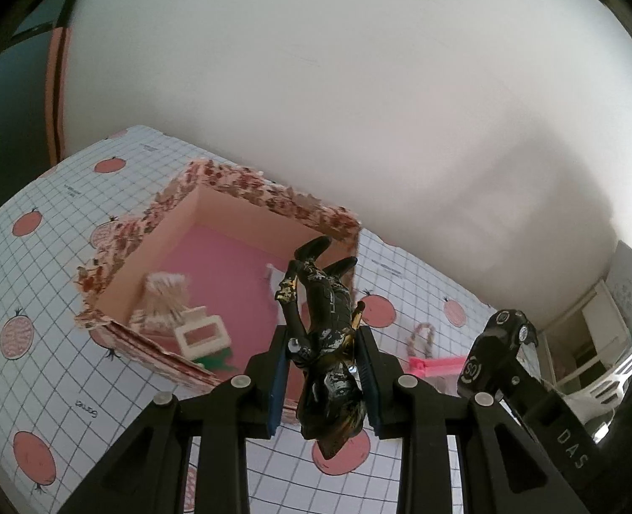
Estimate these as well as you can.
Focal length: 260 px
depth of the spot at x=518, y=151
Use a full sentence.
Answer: From the lens, the spot at x=518, y=151 is about 37.5 centimetres away.
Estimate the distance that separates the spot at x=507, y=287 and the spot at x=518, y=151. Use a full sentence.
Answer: Between the spot at x=507, y=287 and the spot at x=518, y=151, the distance is 36.6 centimetres.
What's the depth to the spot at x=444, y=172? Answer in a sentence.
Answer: The distance between the camera and the spot at x=444, y=172 comes out to 46.4 centimetres.
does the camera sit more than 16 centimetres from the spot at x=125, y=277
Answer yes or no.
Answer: Yes.
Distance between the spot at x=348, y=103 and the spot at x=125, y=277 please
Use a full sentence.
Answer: Going straight from the spot at x=348, y=103 to the spot at x=125, y=277 covers 47.4 centimetres.
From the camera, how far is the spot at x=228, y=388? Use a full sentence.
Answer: Judging by eye, the spot at x=228, y=388 is 7.4 centimetres from the camera.
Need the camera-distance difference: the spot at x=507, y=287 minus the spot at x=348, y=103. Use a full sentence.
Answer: Compared with the spot at x=348, y=103, the spot at x=507, y=287 is farther from the lens by 11.2 centimetres.
